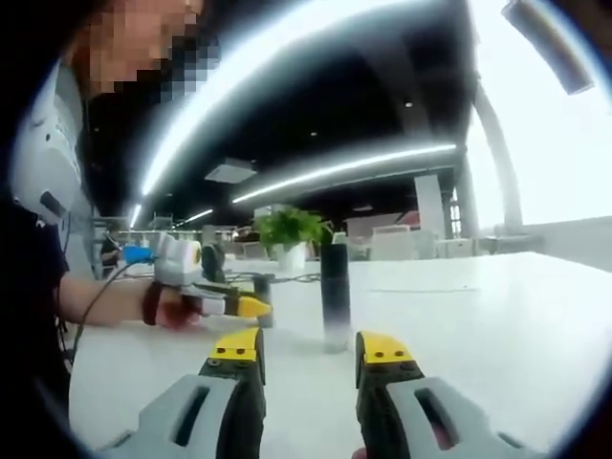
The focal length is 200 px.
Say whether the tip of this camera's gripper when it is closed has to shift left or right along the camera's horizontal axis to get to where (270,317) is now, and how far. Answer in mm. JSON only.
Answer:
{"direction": "left", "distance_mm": 79}

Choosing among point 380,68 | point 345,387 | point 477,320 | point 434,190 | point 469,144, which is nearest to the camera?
point 345,387

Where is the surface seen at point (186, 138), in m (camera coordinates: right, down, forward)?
(-2.220, -1.671, 2.679)

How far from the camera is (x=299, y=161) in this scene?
407.4cm

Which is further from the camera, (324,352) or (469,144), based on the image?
(469,144)

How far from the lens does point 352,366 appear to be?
0.541 ft

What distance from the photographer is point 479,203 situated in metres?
2.831

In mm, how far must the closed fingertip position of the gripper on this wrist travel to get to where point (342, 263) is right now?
84

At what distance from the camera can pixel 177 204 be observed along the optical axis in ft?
16.501

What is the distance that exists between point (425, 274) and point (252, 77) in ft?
8.519

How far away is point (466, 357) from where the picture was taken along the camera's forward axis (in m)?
0.131

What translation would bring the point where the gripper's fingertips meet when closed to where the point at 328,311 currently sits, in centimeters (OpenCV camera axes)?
(0.2, 2.6, 8.1)

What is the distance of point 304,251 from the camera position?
104.8 cm

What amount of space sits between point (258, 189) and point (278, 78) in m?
3.377

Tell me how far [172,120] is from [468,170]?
17.777 feet

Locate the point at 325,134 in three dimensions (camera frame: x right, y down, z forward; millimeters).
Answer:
(160, -1736, 3189)

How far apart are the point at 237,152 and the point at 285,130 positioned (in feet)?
3.670

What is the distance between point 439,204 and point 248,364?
18.217 ft

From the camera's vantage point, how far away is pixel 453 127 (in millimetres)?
2618

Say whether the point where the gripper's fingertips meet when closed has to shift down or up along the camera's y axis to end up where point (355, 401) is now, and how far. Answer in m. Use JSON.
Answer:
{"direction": "down", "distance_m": 0.069}

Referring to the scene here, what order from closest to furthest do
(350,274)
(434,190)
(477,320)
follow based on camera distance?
1. (477,320)
2. (350,274)
3. (434,190)

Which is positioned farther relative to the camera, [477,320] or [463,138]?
[463,138]

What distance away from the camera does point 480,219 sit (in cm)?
287.6

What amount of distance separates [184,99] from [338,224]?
14.834 feet

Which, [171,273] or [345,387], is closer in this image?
[345,387]

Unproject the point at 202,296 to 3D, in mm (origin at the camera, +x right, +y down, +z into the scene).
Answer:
(-154, 83, 236)

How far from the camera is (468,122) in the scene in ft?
7.734
